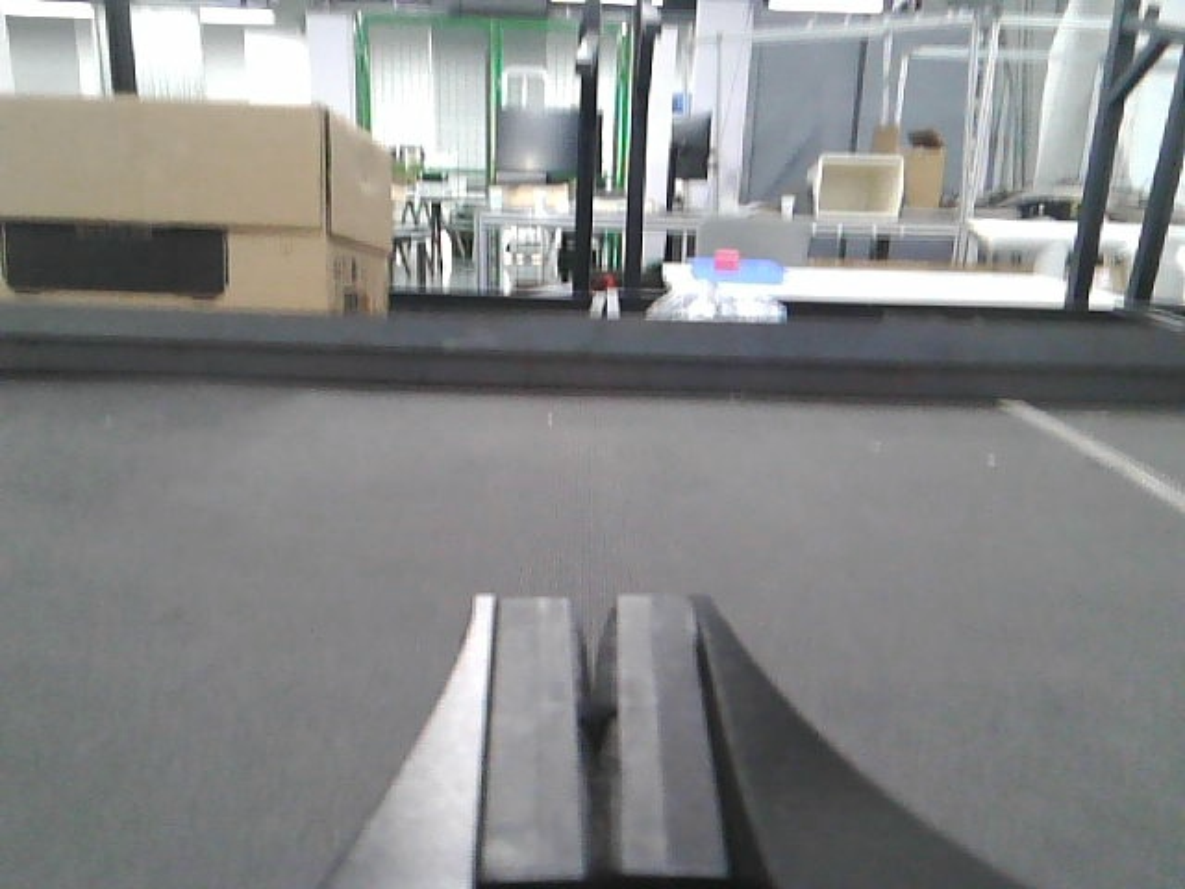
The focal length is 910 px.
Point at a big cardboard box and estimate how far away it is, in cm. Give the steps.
Position in the image: (204, 204)
Opposite edges: (189, 303), (198, 104)
Size in the image = sqrt((198 - 189)^2 + (303 - 104)^2) = 199 px
Physical size: about 20.2 cm
Distance = focal length * physical size / size in the image = 910 * 20.2 / 199 = 92.4 cm
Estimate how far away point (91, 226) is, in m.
0.948
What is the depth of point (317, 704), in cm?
42.4
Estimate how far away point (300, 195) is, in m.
0.945
